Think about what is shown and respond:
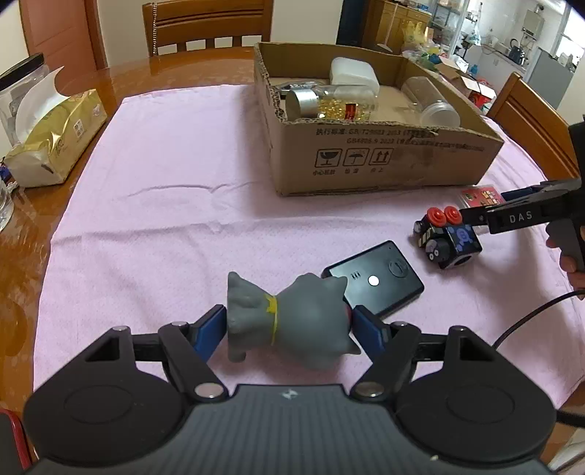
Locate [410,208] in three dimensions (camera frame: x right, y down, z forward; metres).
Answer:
(0.117, -0.036, 0.242)

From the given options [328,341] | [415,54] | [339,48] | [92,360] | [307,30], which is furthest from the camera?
[415,54]

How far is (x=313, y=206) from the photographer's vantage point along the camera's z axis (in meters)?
0.230

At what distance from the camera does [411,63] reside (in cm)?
33.2

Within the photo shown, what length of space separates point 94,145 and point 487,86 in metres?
4.083

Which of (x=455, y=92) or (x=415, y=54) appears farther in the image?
(x=415, y=54)

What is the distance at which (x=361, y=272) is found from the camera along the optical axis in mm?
191

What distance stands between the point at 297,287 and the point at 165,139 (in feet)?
0.785

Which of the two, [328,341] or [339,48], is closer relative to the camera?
[328,341]

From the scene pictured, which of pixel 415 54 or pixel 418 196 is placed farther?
pixel 415 54

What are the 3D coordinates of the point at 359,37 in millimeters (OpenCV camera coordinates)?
(1022, -3007, 2968)

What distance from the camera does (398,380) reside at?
2.50 inches

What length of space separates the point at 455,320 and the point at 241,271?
0.565 feet

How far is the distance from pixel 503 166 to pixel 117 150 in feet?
1.785

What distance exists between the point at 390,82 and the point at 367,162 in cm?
29.0

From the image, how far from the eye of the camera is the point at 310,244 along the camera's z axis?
0.208m

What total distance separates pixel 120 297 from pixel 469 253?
0.897 ft

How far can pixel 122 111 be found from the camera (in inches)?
12.05

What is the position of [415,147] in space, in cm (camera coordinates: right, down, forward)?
(10.9, -8.5, 20.6)

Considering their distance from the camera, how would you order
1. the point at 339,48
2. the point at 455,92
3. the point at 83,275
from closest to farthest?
the point at 83,275 → the point at 455,92 → the point at 339,48

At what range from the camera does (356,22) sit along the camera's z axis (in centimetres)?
276.8

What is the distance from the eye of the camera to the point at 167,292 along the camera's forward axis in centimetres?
17.6

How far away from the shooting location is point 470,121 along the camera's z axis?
0.841ft
